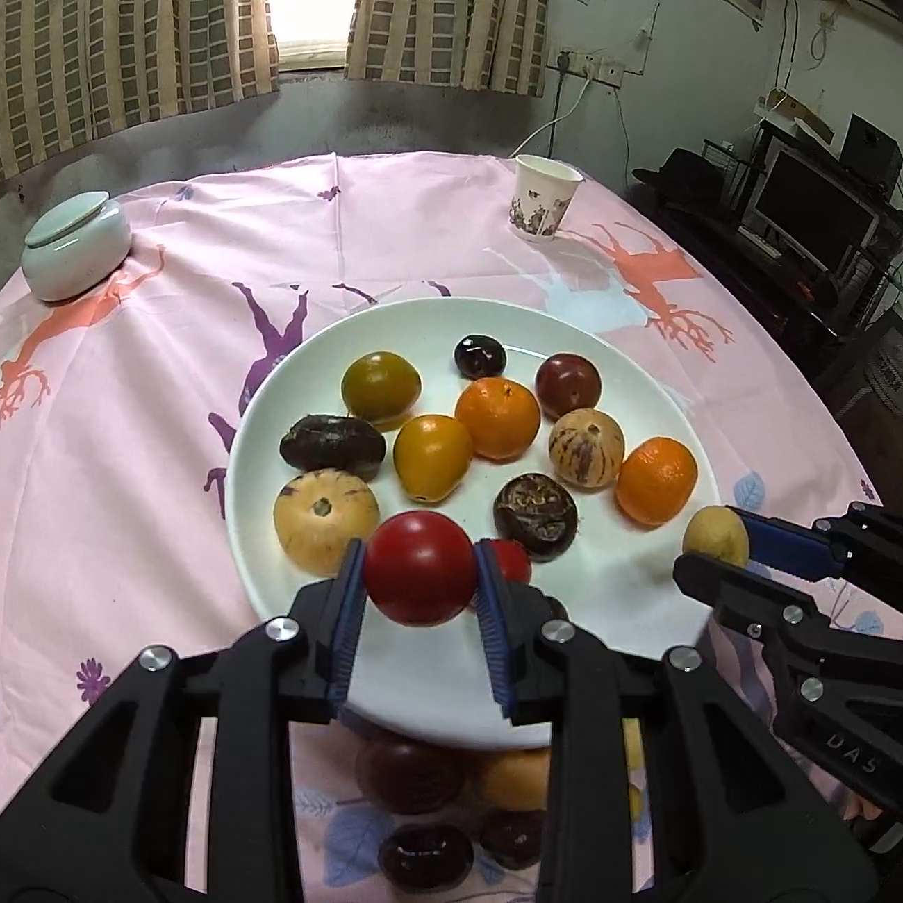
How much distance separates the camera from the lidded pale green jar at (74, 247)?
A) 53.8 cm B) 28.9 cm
B)
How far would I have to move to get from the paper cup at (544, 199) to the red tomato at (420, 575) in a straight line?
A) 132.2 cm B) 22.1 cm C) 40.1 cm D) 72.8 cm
C)
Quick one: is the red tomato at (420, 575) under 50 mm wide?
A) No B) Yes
B)
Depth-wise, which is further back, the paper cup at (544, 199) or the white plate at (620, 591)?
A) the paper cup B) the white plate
A)
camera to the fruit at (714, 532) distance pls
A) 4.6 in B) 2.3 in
A)
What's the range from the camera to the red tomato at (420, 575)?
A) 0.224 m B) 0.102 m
B)
